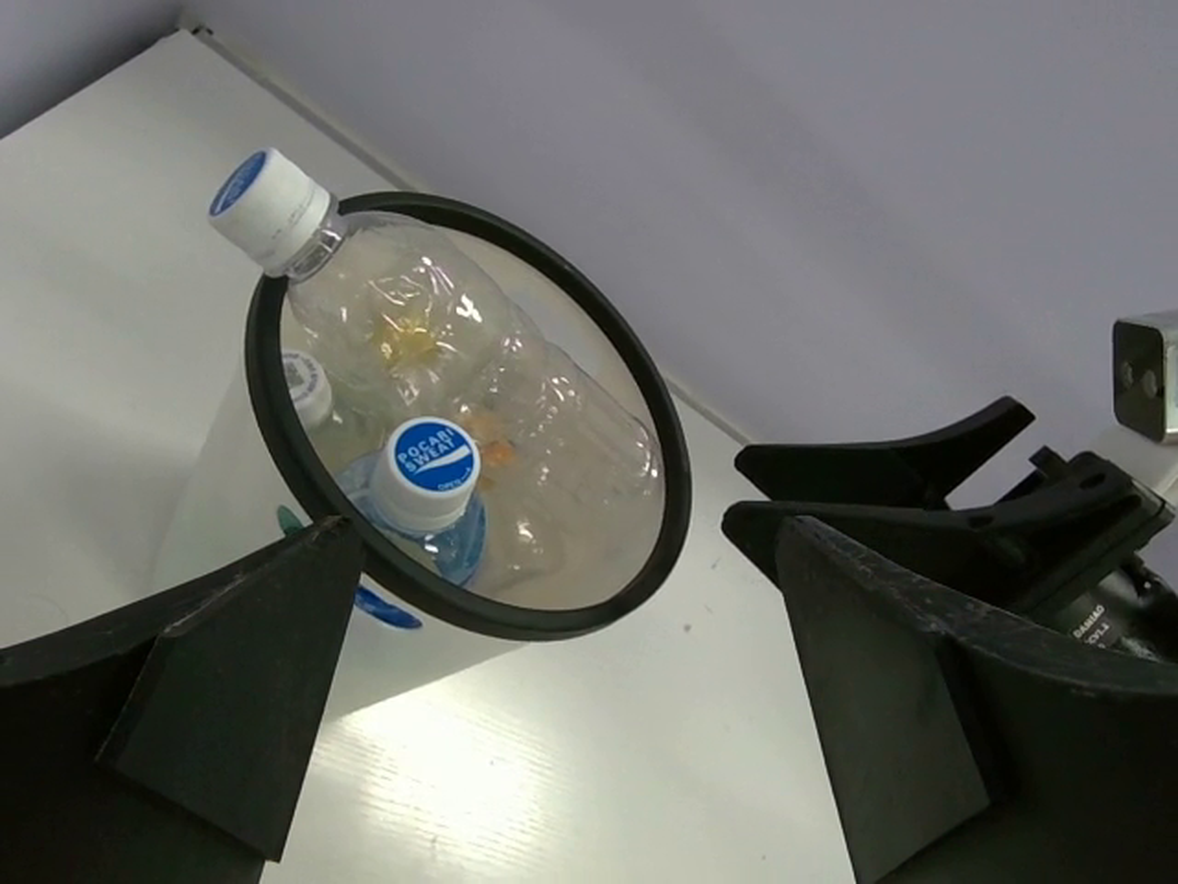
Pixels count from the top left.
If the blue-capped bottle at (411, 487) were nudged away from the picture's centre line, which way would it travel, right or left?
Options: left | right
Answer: left
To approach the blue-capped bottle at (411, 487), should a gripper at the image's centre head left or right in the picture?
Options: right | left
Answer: left
